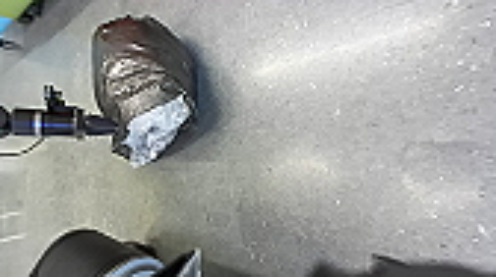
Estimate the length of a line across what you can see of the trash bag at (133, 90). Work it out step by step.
Actual size ≈ 21.5 cm
Edges: (100, 101), (192, 71)
Size in pixels = √((192 − 100)² + (101 − 71)²) = 97 px
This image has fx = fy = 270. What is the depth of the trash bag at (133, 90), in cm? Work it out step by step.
Depth = focal length × actual size ÷ size in pixels = 270 × 21.5 ÷ 97 = 59.8 cm
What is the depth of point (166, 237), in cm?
74.8
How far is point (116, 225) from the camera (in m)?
0.91
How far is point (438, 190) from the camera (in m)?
0.40
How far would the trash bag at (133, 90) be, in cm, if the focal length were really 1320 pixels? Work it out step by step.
Depth = focal length × actual size ÷ size in pixels = 1320 × 21.5 ÷ 97 = 292.6 cm
